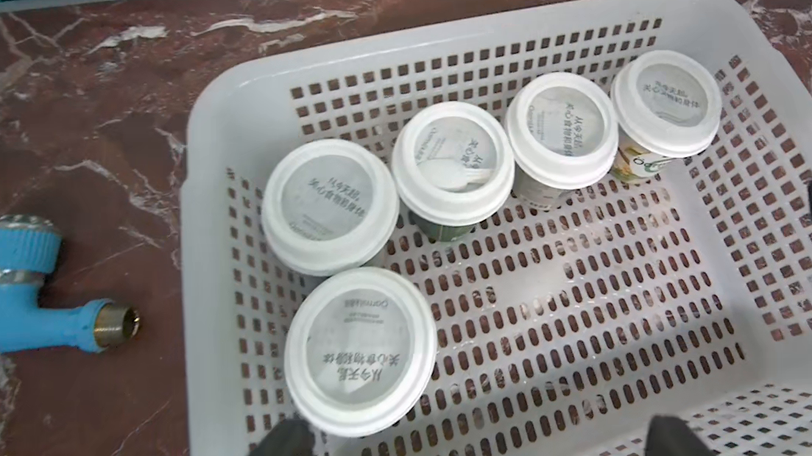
- Tell me if the small blue tap fitting at pixel (4,323) is on the right or left side of the gripper as shown in the photo.
= left
- The pale perforated plastic basket at pixel (662,298) doesn't move. Which way, right or left, does the small blue tap fitting at pixel (4,323) need to travel in the image to reach it?
= right
